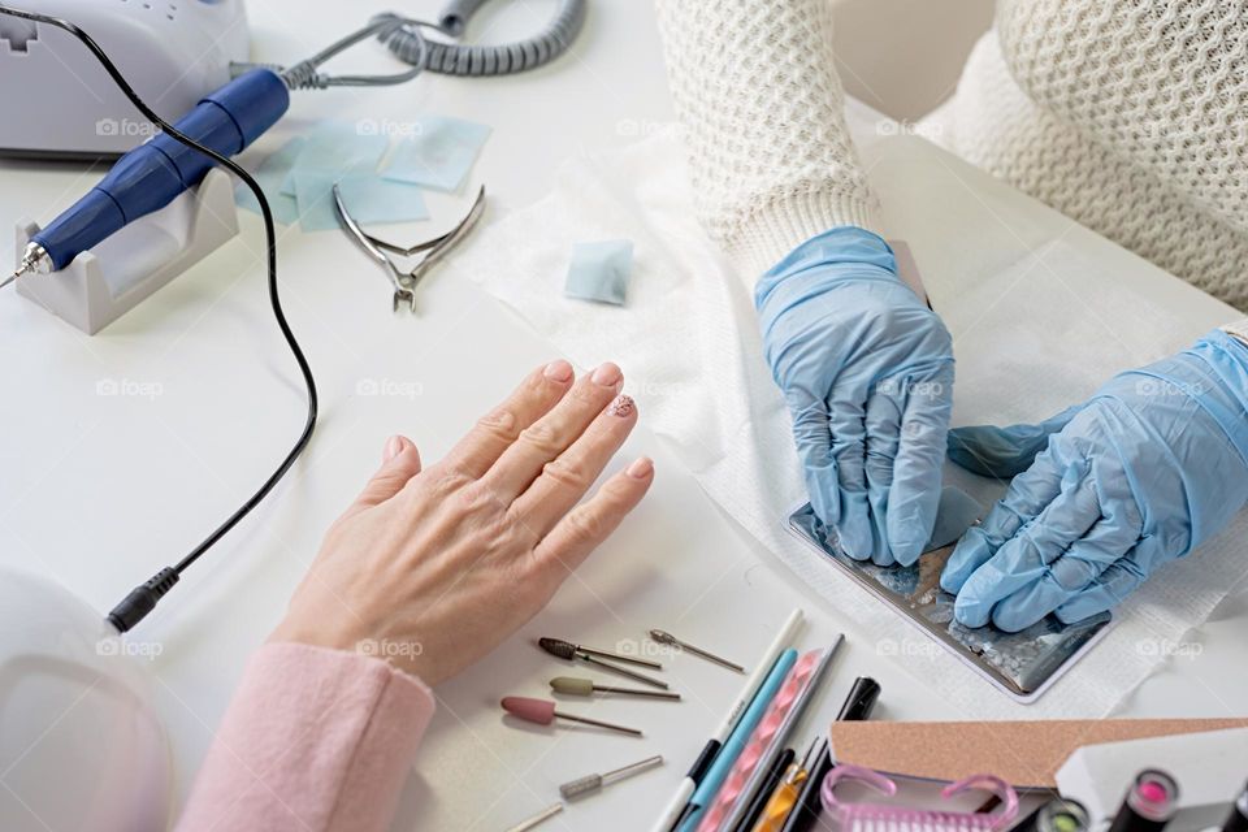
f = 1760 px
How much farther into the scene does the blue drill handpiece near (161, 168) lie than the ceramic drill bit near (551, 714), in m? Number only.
0.138
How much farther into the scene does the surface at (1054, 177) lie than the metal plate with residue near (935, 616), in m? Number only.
0.199
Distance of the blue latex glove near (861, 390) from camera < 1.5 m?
Yes.
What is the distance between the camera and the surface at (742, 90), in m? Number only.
0.839
